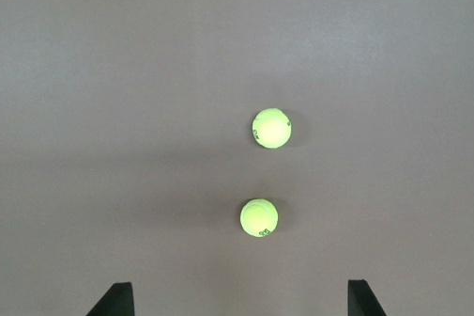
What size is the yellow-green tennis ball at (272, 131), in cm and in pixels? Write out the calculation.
True size ≈ 6.6 cm
Edge pixels: (272, 108), (272, 148)
Apparent size = 148 - 108 = 40 px
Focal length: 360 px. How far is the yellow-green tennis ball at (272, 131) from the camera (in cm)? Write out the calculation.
Depth = focal length × true size / apparent size = 360 × 6.6 / 40 = 59.4 cm
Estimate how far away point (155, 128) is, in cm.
67.0
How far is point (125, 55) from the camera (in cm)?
64.6
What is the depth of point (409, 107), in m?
0.642
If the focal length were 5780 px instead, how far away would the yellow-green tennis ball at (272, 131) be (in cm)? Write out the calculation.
Depth = focal length × true size / apparent size = 5780 × 6.6 / 40 = 953.7 cm
